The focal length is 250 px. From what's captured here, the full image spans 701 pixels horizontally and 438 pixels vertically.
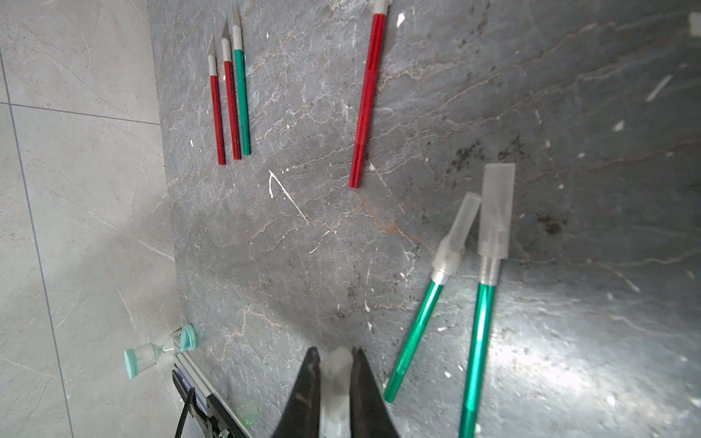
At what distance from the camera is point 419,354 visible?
154mm

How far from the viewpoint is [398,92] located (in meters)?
0.144

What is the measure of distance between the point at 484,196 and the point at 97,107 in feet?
2.065

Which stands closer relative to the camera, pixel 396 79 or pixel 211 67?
pixel 396 79

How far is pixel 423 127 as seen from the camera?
137mm

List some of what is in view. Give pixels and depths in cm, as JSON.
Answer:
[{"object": "hourglass", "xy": [159, 350], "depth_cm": 41.8}, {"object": "red knife", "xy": [366, 99], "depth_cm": 15.2}]

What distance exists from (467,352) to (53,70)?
0.672 m

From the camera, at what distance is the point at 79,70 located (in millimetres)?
425

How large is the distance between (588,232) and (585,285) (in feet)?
0.068

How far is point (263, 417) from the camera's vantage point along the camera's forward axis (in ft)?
1.009

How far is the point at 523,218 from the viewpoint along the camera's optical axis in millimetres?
112

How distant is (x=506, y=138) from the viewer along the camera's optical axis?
0.371 ft

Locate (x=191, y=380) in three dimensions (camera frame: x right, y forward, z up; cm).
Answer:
(-28.6, 48.1, -29.6)

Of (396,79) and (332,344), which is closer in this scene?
(396,79)

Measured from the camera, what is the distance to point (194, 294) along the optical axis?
0.428m

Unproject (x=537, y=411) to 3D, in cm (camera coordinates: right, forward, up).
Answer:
(9.6, 11.7, -8.6)

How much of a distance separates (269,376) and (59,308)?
1.434 ft

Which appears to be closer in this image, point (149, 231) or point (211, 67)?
point (211, 67)
